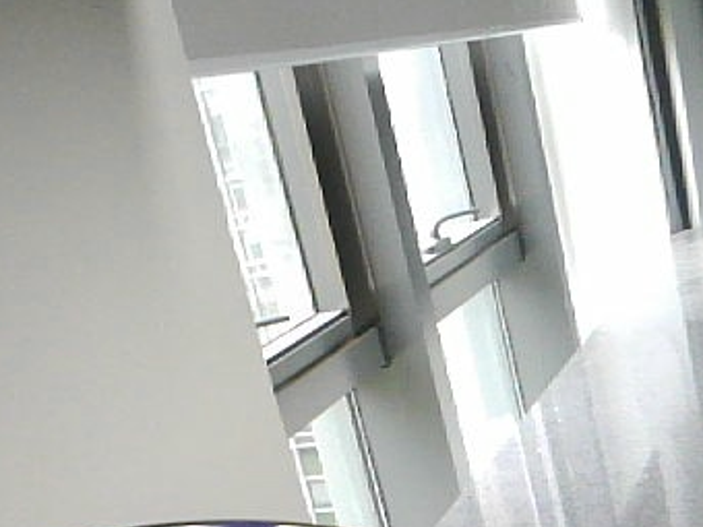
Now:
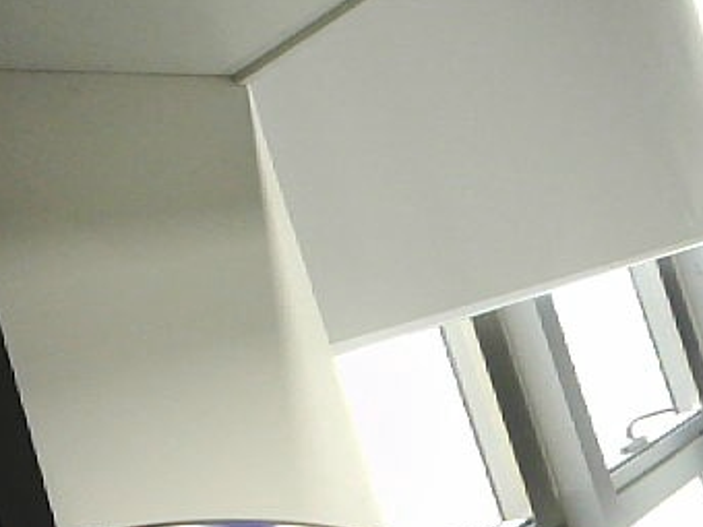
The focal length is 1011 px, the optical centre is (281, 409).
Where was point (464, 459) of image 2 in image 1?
[280, 244]
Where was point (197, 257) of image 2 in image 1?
out of view
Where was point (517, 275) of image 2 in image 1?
[360, 26]
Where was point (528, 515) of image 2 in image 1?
[344, 306]
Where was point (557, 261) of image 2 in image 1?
[397, 19]
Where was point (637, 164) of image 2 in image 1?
out of view
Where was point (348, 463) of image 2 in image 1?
[202, 188]
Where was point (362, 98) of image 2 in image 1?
out of view
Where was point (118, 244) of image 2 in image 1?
out of view
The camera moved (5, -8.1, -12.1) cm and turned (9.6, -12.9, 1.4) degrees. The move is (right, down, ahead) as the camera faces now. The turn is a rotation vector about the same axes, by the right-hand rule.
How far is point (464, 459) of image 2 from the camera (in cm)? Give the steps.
Same point in image 1: (280, 244)
Lens distortion: small
Without the rotation = (280, 244) rotated by (-9.6, 12.9, -1.4) degrees = (508, 411)
Shift in y = 411 − 459 = -48 px
Pixels from centre = 411 − 409 = 2 px
Depth = (focal length × move down − pixels from centre × move ahead) ÷ shift = (1011 × (-8.1) − 2 × (-12.1)) ÷ (-48) = (-8189.1 − (-24.2)) ÷ (-48) = -8164.9 ÷ (-48) = 170.1 cm
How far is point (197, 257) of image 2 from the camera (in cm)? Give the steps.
Same point in image 1: out of view, so can't triangulate
Depth by eye ≈ 77.0 cm
